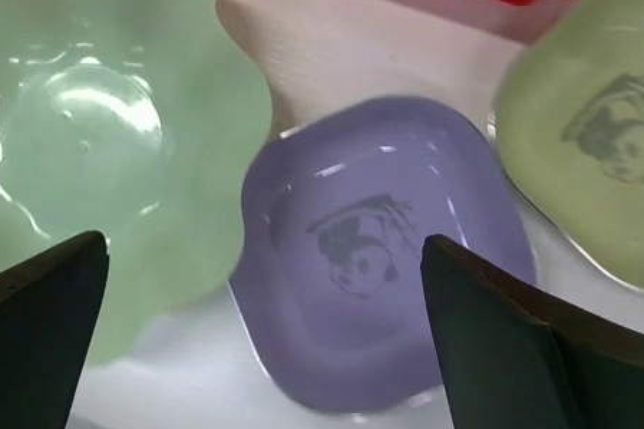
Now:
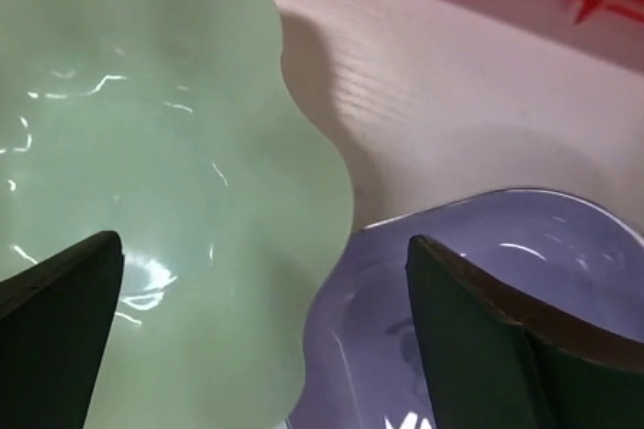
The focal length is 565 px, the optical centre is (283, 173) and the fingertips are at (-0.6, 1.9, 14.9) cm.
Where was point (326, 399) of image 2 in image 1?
[260, 269]
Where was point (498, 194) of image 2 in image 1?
[375, 103]
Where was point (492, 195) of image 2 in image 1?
[371, 105]
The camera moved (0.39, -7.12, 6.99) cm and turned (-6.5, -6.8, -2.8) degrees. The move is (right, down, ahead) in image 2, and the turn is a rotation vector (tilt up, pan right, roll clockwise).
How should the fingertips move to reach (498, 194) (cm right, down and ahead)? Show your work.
In image 1: (375, 103)
Lens distortion: small
Without the rotation = (375, 103) rotated by (6.5, 6.8, 2.8) degrees = (453, 40)
Parallax in y = 40 - 194 = -154 px
Pixels from centre = 40 - 173 = -133 px
Depth = (focal length × move down - pixels from centre × move ahead) / parallax = (565 × (-7.12) - (-133) × 6.99) / (-154) = (-4022.8 - (-929.67)) / (-154) = -3093.13 / (-154) = 20.1 cm
Right of the camera = (x - centre x) × depth / focal length = (498 - 283) × 20.1 / 565 = 7.6 cm
Down from the camera = (y - centre y) × depth / focal length = (194 - 173) × 20.1 / 565 = 0.7 cm
Offset = (right, down, depth) - fingertips = (7.6, 0.7, 20.1) - (-0.6, 1.9, 14.9) = (8.2, -1.2, 5.2) cm
Would the fingertips close on that exact spot? no
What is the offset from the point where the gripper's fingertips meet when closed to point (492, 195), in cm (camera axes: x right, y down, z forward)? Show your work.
In image 1: (371, 105)
Lens distortion: small
Without the rotation = (371, 105) rotated by (6.5, 6.8, 2.8) degrees = (449, 42)
Parallax in y = 42 - 195 = -153 px
Pixels from centre = 42 - 173 = -131 px
Depth = (focal length × move down - pixels from centre × move ahead) / parallax = (565 × (-7.12) - (-131) × 6.99) / (-153) = (-4022.8 - (-915.69)) / (-153) = -3107.11 / (-153) = 20.3 cm
Right of the camera = (x - centre x) × depth / focal length = (492 - 283) × 20.3 / 565 = 7.5 cm
Down from the camera = (y - centre y) × depth / focal length = (195 - 173) × 20.3 / 565 = 0.8 cm
Offset = (right, down, depth) - fingertips = (7.5, 0.8, 20.3) - (-0.6, 1.9, 14.9) = (8.1, -1.1, 5.4) cm
Would the fingertips close on that exact spot? no
